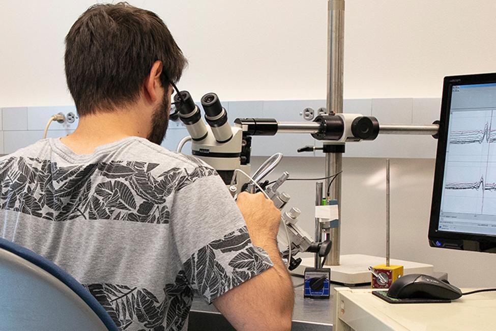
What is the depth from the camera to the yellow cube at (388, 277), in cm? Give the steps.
Edge pixels: (370, 269), (403, 269)
Physical span across the line of sight: about 7.7 cm
Span in pixels = 403 - 370 = 33 px
Focal length: about 590 px
Depth = focal length * physical span / span in pixels = 590 * 7.7 / 33 = 137.7 cm
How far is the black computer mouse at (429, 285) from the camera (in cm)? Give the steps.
Edge pixels: (387, 291), (462, 293)
Physical span across the line of sight: about 13.2 cm
Span in pixels = sqrt((462 - 387)^2 + (293 - 291)^2) = 75 px
Depth = focal length * physical span / span in pixels = 590 * 13.2 / 75 = 103.8 cm
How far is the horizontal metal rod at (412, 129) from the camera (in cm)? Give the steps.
Edge pixels: (379, 129), (438, 129)
Physical span across the line of sight: about 15.9 cm
Span in pixels = 438 - 379 = 59 px
Depth = focal length * physical span / span in pixels = 590 * 15.9 / 59 = 159.0 cm
